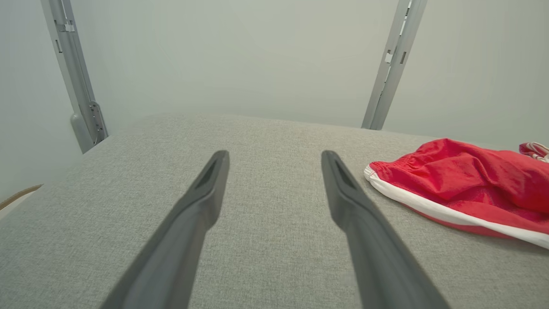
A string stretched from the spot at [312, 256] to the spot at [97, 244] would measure 21.1 cm.
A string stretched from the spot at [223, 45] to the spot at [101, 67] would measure 43.5 cm.
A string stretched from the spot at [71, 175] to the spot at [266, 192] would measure 27.4 cm.
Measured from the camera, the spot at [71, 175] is 30.7 cm away.
